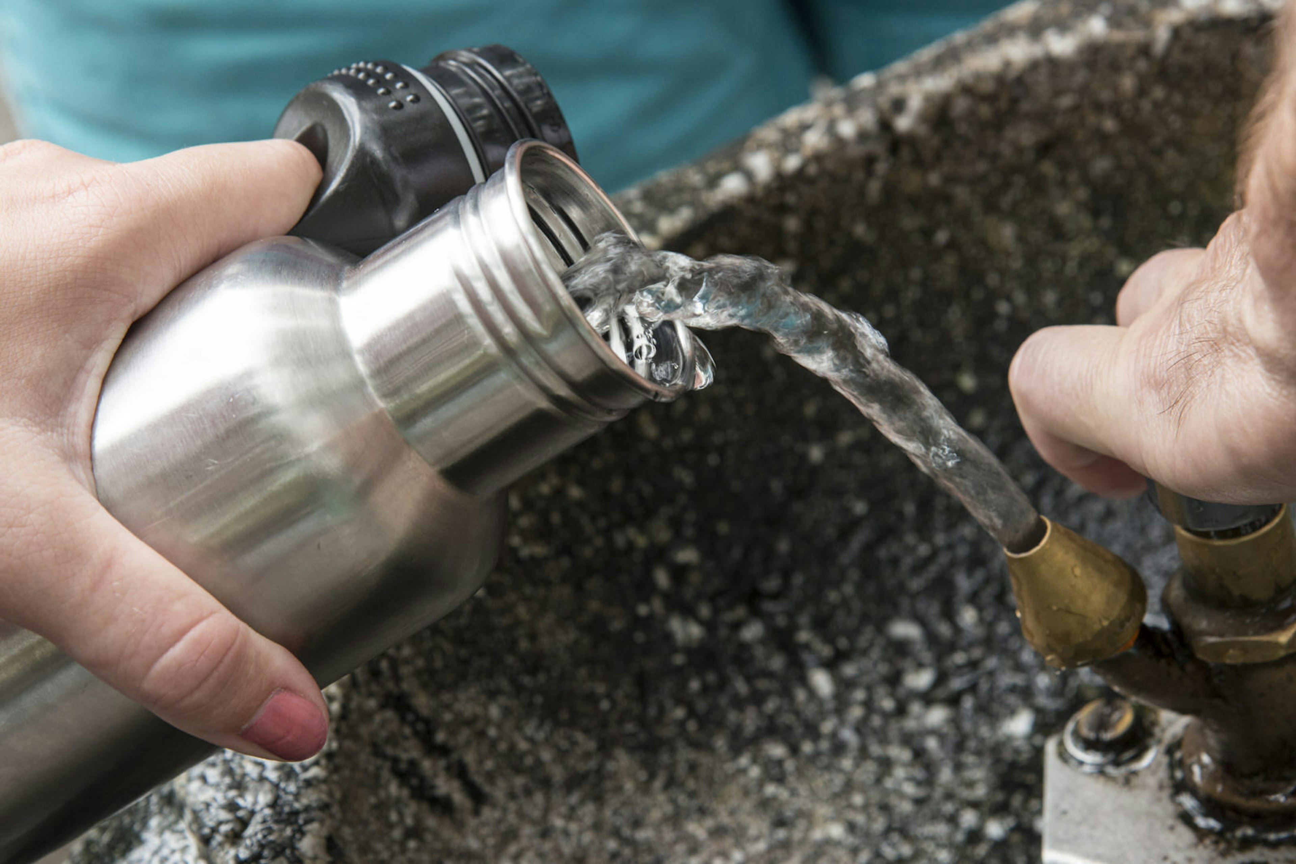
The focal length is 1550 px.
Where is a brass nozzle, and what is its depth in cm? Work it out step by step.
Pixel: (1076, 598)
Edges: (1030, 549), (1124, 649)
Apparent size = sqrt((1124 - 1030)**2 + (649 - 549)**2) = 137 px
Real size ~ 2.6 cm
Distance = focal length * real size / apparent size = 1550 * 2.6 / 137 = 29.4 cm
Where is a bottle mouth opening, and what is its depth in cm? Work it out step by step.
Pixel: (567, 241)
Edges: (517, 143), (673, 396)
Apparent size = sqrt((673 - 517)**2 + (396 - 143)**2) = 297 px
Real size ~ 5.3 cm
Distance = focal length * real size / apparent size = 1550 * 5.3 / 297 = 27.7 cm
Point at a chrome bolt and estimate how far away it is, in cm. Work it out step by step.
Pixel: (1107, 736)
Edges: (1061, 737), (1149, 736)
Apparent size = sqrt((1149 - 1061)**2 + (737 - 736)**2) = 88 px
Real size ~ 2.0 cm
Distance = focal length * real size / apparent size = 1550 * 2.0 / 88 = 35.2 cm
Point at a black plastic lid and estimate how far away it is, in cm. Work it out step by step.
Pixel: (412, 139)
Edges: (293, 229), (547, 84)
Apparent size = sqrt((547 - 293)**2 + (229 - 84)**2) = 292 px
Real size ~ 5.6 cm
Distance = focal length * real size / apparent size = 1550 * 5.6 / 292 = 29.7 cm
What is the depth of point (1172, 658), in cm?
30.6
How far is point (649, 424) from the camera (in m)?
0.405
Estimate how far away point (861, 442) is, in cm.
42.8
